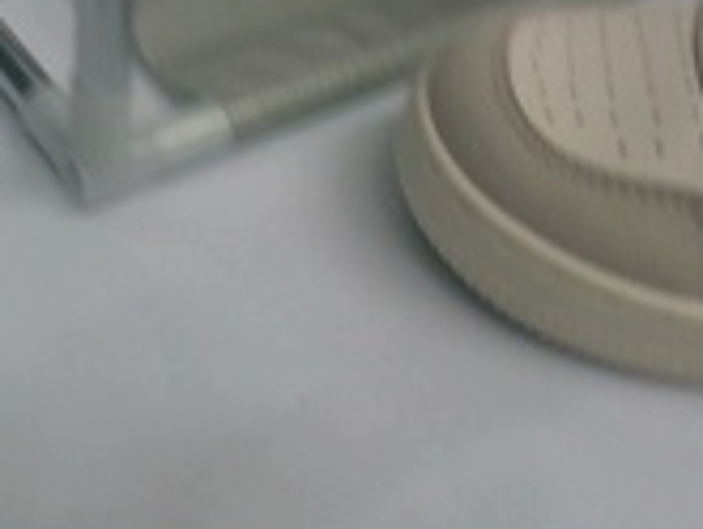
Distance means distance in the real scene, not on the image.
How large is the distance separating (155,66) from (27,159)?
1.56 inches

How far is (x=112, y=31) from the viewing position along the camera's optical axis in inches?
6.14

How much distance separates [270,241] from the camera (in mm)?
187

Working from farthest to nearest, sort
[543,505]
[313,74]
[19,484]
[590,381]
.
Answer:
1. [313,74]
2. [590,381]
3. [543,505]
4. [19,484]

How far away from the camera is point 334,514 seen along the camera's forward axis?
0.489 feet

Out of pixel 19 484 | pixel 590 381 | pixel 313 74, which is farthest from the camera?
pixel 313 74

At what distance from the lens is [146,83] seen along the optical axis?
0.678 feet

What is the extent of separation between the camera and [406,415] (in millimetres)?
166

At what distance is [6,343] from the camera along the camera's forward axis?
15.6 cm

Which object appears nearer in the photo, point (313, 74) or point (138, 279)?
point (138, 279)

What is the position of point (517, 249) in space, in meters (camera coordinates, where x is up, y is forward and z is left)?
(0.002, 0.175, -0.029)

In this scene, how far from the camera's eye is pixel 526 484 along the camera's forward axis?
0.162 m

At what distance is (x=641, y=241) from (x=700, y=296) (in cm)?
1.5

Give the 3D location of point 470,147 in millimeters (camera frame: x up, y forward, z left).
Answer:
(21, 178, -21)

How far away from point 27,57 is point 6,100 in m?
0.010

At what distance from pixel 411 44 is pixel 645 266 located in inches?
3.59

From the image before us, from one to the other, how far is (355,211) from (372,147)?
0.068 feet

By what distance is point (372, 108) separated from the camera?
0.221m

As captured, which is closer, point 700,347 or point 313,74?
point 700,347

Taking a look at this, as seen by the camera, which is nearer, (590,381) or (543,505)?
(543,505)

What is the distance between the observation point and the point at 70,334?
0.525 ft

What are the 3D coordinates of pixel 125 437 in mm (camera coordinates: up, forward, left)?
(-29, 149, 38)

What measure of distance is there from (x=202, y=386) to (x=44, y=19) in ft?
0.352
